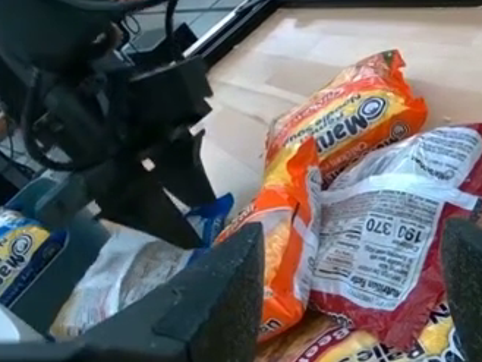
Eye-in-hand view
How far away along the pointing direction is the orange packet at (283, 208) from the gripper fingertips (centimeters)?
11.6
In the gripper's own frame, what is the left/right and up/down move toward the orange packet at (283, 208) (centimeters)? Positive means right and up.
(-2.2, -4.7)
